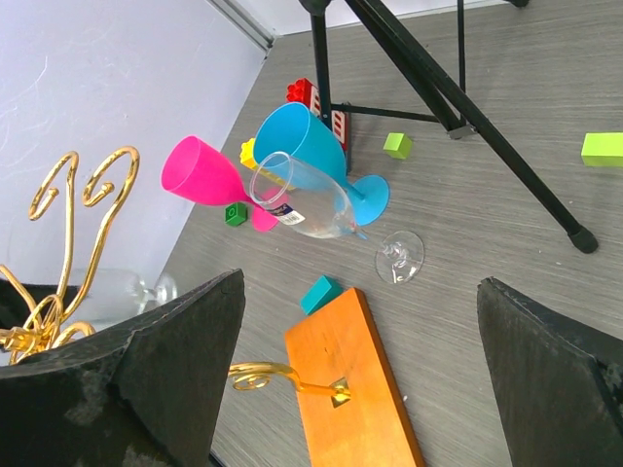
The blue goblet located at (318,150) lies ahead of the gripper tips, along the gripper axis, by 26.9 centimetres.
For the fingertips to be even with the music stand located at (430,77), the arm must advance 22.7 centimetres.
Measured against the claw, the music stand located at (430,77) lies right.
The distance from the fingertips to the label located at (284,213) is 21.4 centimetres.
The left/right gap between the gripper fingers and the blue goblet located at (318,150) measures 4.7 centimetres to the left.
